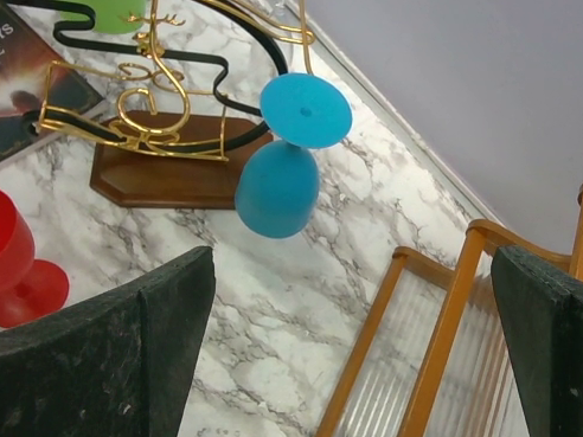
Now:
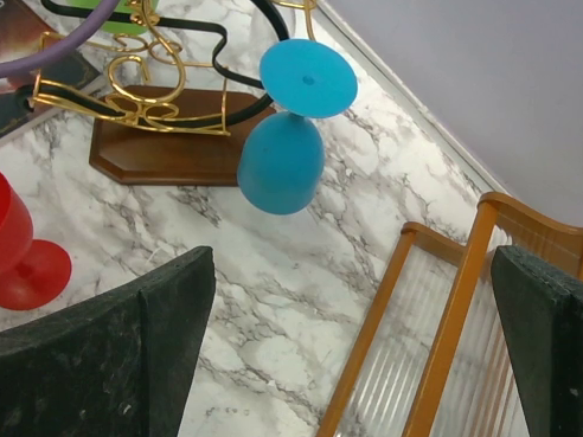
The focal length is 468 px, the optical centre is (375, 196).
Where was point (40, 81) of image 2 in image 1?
[46, 107]
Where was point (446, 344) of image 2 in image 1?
[433, 367]
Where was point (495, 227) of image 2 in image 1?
[483, 253]
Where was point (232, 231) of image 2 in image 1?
[228, 253]
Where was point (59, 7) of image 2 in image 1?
[71, 40]
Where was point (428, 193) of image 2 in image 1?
[419, 218]
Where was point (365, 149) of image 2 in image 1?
[359, 175]
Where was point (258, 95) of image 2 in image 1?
[256, 121]
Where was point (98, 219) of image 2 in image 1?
[97, 240]
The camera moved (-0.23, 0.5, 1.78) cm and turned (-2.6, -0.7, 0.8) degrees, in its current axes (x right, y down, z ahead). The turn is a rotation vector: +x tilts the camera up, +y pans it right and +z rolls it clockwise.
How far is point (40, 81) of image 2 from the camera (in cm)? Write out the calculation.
Match in image 1: (46, 107)
Lens distortion: small
With the camera's turn undone = (46, 107) rotated by (2.6, 0.7, -0.8) degrees = (50, 90)
Shift in x = 50 - 40 = 10 px
Pixels from centre = 50 - 375 = -325 px
Depth = (focal length * move right - pixels from centre * move ahead) / shift = (468 * (-0.23) - (-325) * 1.78) / 10 = (-107.64 - (-578.5)) / 10 = 470.86 / 10 = 47.1 cm
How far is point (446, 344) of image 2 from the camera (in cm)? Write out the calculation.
Match in image 1: (433, 367)
Lens distortion: small
With the camera's turn undone = (433, 367) rotated by (2.6, 0.7, -0.8) degrees = (440, 343)
Shift in x = 440 - 446 = -6 px, too small to triangulate
Depth by eye ≈ 40.8 cm
